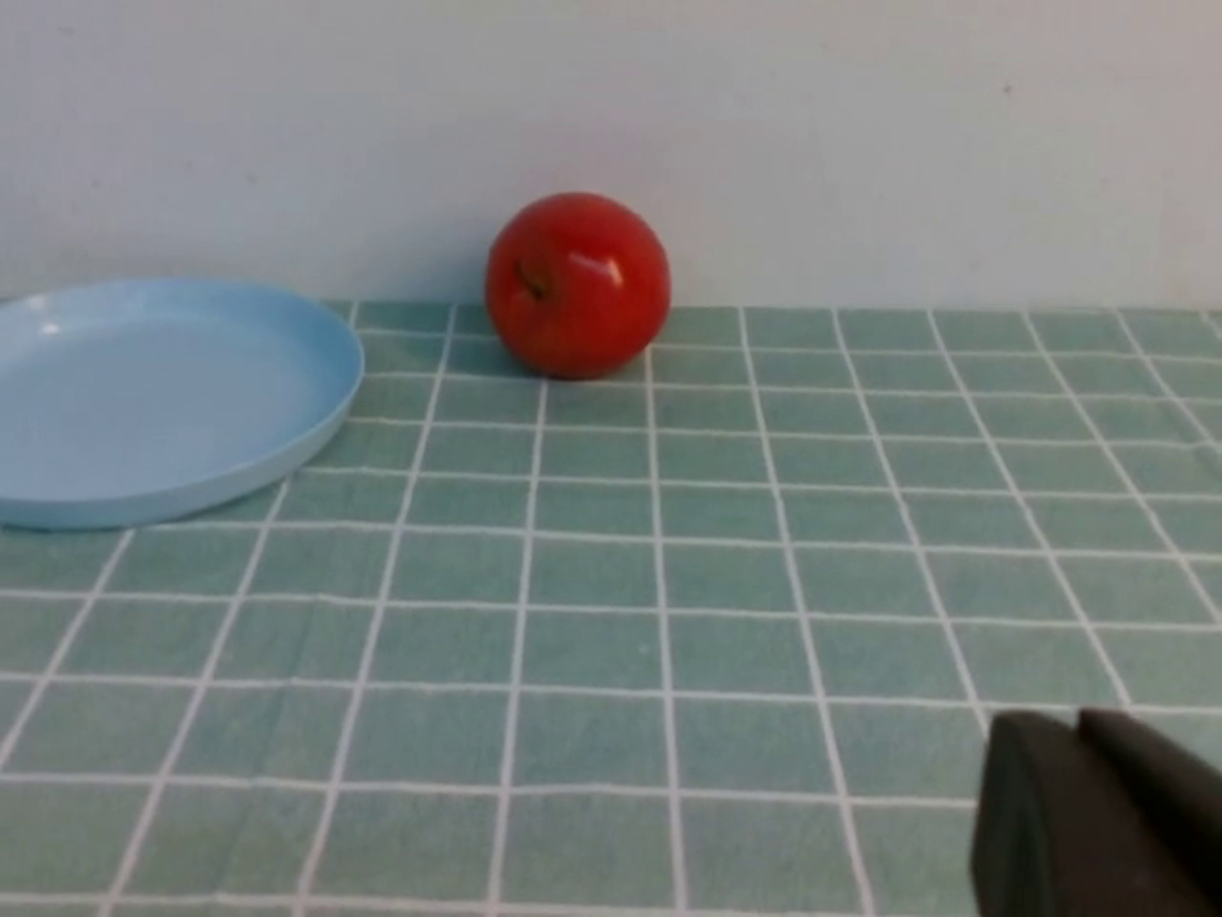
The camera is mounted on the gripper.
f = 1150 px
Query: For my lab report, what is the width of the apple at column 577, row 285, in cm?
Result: 7.6 cm
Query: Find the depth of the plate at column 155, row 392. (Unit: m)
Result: 0.461 m
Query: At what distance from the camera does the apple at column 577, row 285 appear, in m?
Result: 0.454 m
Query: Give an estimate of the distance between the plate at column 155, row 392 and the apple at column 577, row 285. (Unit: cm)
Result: 17.3 cm
